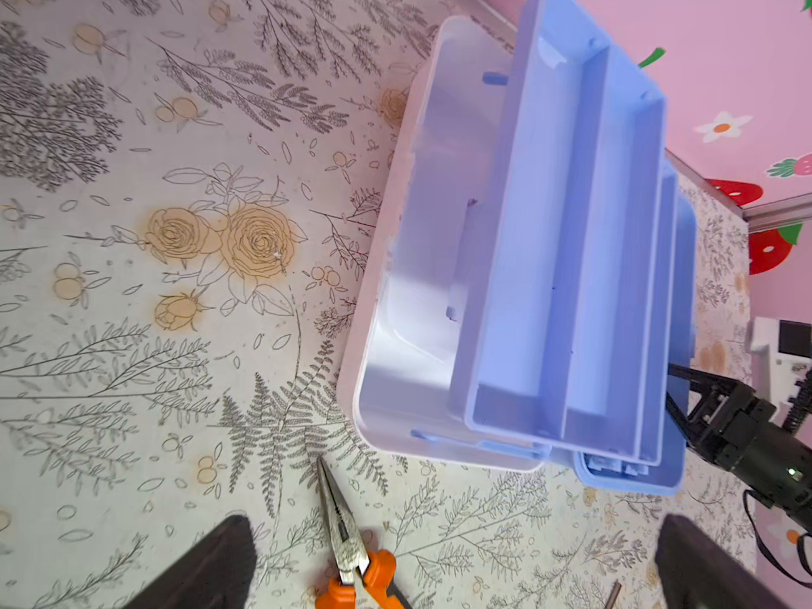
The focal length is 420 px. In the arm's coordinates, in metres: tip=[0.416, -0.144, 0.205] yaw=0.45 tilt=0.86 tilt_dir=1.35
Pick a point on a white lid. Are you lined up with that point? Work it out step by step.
White lid: at (427, 243)
Going straight down, the gripper lands at: (264, 439)
Error right in the image ≈ 0.108 m
Error up in the image ≈ 0.127 m
Image right, in the arm's axes = (cos(yaw), sin(yaw)) = (cos(0.45), sin(0.45)) = (0.900, 0.435)
Image up, in the arm's axes = (-sin(yaw), cos(yaw)) = (-0.435, 0.900)
Move = error right × image right + error up × image up = 0.108 × (0.900, 0.435) + 0.127 × (-0.435, 0.900) = (0.042, 0.161) m
Goal = tip + move = (0.416, -0.144) + (0.042, 0.161) = (0.458, 0.017) m
Length of the move = √(0.042² + 0.161²) = 0.166 m
Lined up (within 0.02 m)? 0.166 ≥ 0.02, so no
